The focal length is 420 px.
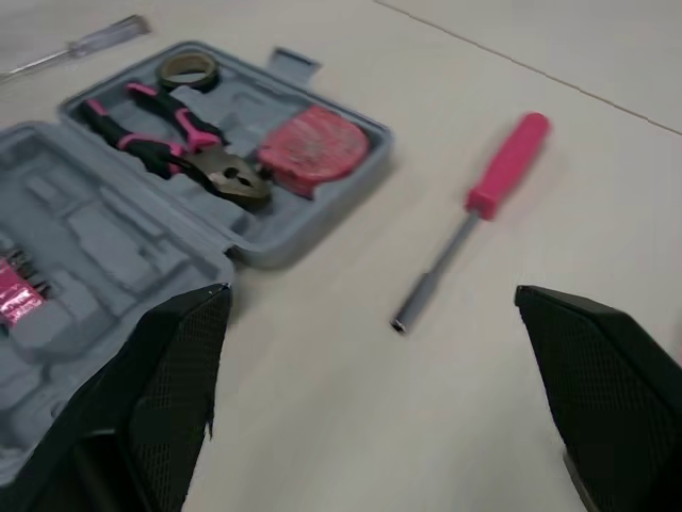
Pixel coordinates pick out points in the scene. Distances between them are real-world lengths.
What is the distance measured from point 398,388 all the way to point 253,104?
0.699 ft

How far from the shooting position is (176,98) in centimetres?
28.7

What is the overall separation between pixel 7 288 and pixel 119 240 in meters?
0.053

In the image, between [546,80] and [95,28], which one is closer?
[546,80]

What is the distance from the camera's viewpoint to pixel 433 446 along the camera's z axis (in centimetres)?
16.4

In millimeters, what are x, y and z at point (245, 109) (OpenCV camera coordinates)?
(-69, -101, 284)

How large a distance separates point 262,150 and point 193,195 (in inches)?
1.91

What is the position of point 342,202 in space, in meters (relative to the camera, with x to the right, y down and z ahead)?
(-0.002, -0.030, 0.231)

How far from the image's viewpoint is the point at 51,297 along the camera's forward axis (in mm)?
199

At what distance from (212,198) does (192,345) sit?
0.564ft

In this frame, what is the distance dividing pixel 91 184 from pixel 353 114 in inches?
6.51

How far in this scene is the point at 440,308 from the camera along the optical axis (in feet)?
0.657

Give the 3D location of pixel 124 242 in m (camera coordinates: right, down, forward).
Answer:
(-0.115, -0.007, 0.213)

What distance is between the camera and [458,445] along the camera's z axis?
163 millimetres

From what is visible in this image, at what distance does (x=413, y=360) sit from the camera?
186mm

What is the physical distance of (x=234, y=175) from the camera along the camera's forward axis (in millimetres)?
239

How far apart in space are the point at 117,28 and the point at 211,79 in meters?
0.141

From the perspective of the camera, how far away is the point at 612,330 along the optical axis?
0.232 ft

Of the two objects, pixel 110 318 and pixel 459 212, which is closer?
pixel 110 318

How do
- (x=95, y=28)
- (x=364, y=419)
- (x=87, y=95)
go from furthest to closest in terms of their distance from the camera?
(x=95, y=28)
(x=87, y=95)
(x=364, y=419)

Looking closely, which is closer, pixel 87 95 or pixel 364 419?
pixel 364 419

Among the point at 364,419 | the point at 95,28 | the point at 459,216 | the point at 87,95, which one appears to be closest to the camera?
the point at 364,419

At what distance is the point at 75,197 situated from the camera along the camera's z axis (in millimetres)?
243
